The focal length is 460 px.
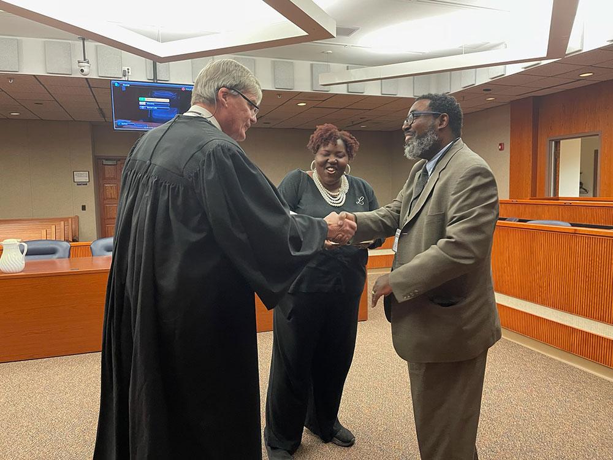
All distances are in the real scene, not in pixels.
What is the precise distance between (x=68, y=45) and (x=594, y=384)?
6890 mm

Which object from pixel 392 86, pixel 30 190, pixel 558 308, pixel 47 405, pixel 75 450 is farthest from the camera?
pixel 30 190

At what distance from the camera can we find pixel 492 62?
5.12m

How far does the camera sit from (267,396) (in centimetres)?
232

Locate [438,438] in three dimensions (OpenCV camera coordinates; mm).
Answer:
(474, 748, 1633)

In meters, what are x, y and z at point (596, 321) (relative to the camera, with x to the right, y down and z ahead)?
(2.09, 0.66, 3.28)

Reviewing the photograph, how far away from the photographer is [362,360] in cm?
356

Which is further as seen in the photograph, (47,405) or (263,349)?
(263,349)

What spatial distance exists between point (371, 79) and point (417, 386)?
5.08 m

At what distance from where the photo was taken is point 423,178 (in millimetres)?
1783

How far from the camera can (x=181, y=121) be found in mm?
1540

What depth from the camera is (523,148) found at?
8883 millimetres

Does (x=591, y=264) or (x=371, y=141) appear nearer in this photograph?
(x=591, y=264)

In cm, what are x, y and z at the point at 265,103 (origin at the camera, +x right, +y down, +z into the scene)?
(-76, -231, 833)

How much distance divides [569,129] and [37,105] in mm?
9403

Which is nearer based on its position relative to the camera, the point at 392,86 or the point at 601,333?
the point at 601,333

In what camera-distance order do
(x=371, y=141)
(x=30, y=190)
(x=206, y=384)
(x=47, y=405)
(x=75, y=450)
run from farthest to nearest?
(x=371, y=141) → (x=30, y=190) → (x=47, y=405) → (x=75, y=450) → (x=206, y=384)

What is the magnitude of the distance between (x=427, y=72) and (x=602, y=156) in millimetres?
4124

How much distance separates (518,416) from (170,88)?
521 centimetres

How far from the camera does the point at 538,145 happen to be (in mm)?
8758

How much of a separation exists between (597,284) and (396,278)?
8.16 ft

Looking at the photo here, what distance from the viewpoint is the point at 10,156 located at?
9.55 meters

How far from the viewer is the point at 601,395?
287 centimetres
